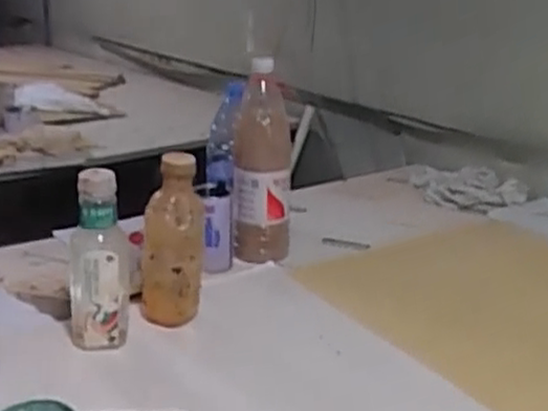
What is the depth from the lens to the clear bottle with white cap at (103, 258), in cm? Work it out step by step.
Edge pixels: (100, 167), (100, 349)
Actual span parallel to the image plane: about 20.3 cm
Span in pixels = 349 - 167 = 182 px
Focal length: about 750 px
Distance = focal length * actual span / span in pixels = 750 * 20.3 / 182 = 83.7 cm
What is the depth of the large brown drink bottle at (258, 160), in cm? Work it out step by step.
Edge pixels: (262, 56), (262, 263)
Actual span parallel to the image plane: about 30.7 cm
Span in pixels = 263 - 56 = 207 px
Distance = focal length * actual span / span in pixels = 750 * 30.7 / 207 = 111.2 cm
